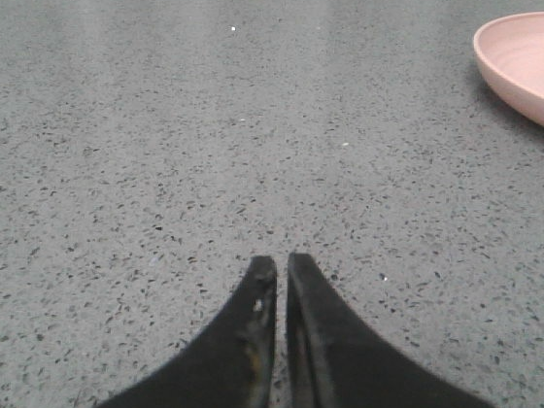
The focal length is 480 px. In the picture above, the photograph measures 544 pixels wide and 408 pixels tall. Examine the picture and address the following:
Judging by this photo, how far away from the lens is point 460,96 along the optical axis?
30.4 centimetres

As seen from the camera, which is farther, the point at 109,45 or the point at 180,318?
the point at 109,45

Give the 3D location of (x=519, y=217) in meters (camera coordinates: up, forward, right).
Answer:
(-0.006, 0.209, 0.108)

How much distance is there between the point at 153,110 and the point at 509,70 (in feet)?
0.783

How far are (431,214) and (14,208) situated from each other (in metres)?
0.182

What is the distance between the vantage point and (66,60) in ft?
1.140

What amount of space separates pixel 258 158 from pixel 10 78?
0.194 metres

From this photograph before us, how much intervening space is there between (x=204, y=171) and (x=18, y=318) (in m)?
0.102

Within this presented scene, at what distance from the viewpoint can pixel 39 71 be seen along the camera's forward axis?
332 millimetres

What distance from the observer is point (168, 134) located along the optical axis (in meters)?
0.264

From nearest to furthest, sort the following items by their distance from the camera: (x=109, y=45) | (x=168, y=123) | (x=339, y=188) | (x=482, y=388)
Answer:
(x=482, y=388) → (x=339, y=188) → (x=168, y=123) → (x=109, y=45)

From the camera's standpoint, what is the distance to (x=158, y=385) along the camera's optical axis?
0.063 m

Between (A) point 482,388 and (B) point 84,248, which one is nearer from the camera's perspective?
(A) point 482,388

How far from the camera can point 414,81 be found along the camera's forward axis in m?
0.324

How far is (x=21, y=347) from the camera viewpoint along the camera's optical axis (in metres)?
0.157

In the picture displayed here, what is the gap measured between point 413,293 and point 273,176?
0.089m

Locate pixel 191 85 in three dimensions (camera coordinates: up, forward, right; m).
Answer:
(0.078, 0.315, -0.053)

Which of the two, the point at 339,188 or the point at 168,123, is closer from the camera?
the point at 339,188

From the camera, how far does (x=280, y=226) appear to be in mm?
203

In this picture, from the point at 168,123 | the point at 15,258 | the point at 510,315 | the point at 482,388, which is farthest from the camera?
the point at 168,123

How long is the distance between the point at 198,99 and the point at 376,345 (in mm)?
250

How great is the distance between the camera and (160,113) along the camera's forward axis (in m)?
0.284

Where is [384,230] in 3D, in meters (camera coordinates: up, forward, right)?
(-0.011, 0.202, 0.047)
